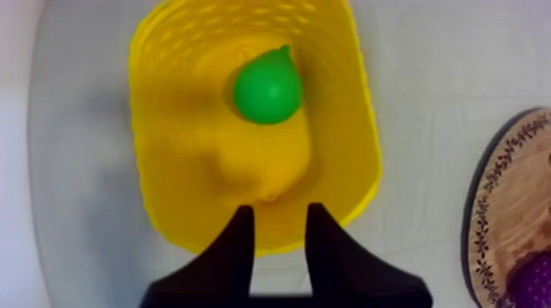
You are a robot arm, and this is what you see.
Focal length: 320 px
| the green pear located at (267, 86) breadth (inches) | 2.6 |
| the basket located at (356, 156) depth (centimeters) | 26.4 |
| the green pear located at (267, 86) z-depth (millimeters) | 278 |
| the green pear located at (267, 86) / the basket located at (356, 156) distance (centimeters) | 9.9 |
